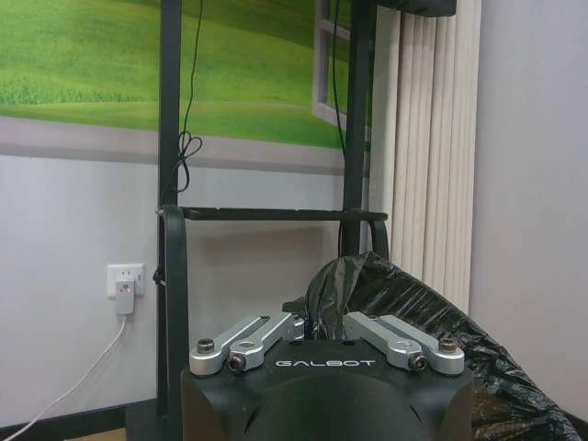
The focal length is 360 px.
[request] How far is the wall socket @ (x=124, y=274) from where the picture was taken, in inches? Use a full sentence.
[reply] The estimated depth of the wall socket @ (x=124, y=274) from the camera is 36.2 inches.
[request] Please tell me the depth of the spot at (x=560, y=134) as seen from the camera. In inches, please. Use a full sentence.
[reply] The spot at (x=560, y=134) has a depth from the camera of 39.9 inches.
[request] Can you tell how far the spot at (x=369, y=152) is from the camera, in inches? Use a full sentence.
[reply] The image puts the spot at (x=369, y=152) at a depth of 46.9 inches.
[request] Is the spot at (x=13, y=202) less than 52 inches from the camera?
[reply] Yep.
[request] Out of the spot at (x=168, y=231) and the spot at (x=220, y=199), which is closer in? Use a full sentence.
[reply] Of the spot at (x=168, y=231) and the spot at (x=220, y=199), the one in front from the camera's view is the spot at (x=168, y=231).
